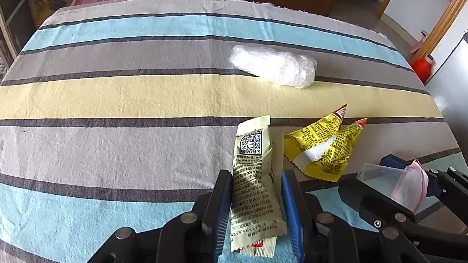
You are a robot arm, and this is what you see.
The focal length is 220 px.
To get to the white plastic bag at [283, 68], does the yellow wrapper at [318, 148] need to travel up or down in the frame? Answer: Up.
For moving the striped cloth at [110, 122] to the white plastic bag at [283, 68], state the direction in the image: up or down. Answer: Up.
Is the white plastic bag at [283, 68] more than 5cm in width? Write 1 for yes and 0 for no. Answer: 0
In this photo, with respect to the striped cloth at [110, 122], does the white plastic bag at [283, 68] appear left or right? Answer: Right.
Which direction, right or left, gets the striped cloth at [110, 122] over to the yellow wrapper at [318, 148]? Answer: Right.
